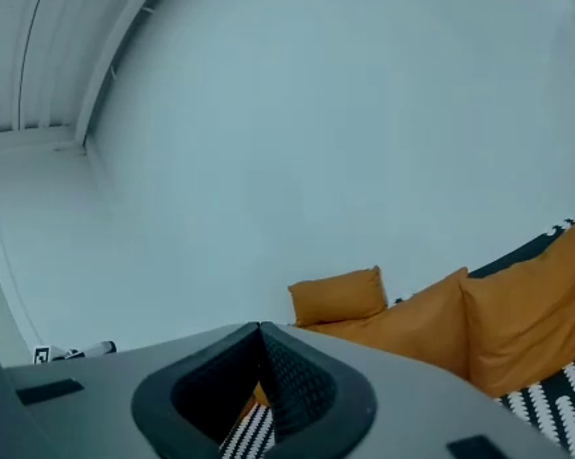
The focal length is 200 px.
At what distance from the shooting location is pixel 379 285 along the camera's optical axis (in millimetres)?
577

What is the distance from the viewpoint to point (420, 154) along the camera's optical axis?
1.659ft

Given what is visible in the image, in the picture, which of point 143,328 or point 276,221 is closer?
point 276,221

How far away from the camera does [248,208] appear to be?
29.83 inches

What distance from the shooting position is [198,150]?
0.77 meters

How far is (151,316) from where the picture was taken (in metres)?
1.25

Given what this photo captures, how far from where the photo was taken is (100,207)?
1.15 metres

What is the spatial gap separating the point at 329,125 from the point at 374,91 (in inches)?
6.53

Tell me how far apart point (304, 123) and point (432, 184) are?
427 mm

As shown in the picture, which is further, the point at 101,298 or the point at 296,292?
the point at 101,298

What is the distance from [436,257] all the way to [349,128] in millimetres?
473

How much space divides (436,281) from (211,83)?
1092 millimetres

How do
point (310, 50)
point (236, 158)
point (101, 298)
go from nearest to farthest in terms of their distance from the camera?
point (310, 50), point (236, 158), point (101, 298)

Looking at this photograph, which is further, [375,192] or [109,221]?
[109,221]

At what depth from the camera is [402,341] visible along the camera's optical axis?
45.0 cm

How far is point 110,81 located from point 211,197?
50.50 inches

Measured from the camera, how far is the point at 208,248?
87.1 cm

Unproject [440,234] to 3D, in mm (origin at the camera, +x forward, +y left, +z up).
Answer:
(539, -462, -16)

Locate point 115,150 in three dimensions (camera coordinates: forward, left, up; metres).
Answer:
(1.000, 1.125, 0.539)

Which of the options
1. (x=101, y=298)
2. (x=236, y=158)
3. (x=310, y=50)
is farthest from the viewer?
(x=101, y=298)

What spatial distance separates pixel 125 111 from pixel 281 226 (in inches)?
47.91

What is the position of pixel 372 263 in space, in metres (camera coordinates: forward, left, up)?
(0.639, -0.282, -0.112)

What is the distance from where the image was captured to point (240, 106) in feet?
2.16
